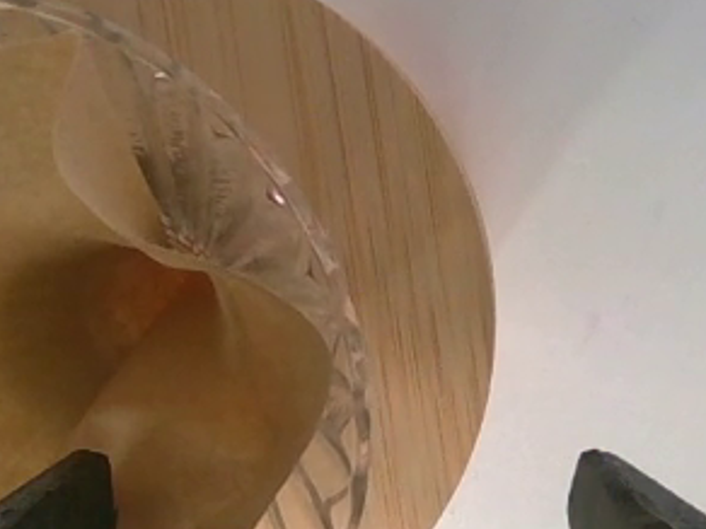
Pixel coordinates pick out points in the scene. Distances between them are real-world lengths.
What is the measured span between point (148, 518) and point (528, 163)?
7.49 inches

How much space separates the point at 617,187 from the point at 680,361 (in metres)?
0.052

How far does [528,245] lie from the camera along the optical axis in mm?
297

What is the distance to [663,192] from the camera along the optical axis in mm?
289

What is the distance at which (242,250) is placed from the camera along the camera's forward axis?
0.126 meters

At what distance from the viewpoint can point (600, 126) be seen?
0.290 metres

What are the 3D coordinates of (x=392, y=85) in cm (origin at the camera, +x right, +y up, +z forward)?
(0.6, 2.6, 15.4)

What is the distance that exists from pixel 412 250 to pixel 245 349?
1.35 inches

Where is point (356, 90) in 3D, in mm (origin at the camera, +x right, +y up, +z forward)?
(1, 25, 155)

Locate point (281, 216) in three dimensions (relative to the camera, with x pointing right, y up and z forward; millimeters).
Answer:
(-9, 6, 127)

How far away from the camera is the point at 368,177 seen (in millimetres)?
156

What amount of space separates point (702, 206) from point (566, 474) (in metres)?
0.085

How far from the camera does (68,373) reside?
0.155 meters

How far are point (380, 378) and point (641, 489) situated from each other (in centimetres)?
5.1

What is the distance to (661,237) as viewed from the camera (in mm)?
290

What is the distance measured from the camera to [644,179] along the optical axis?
0.290 m

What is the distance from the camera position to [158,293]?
0.165 m
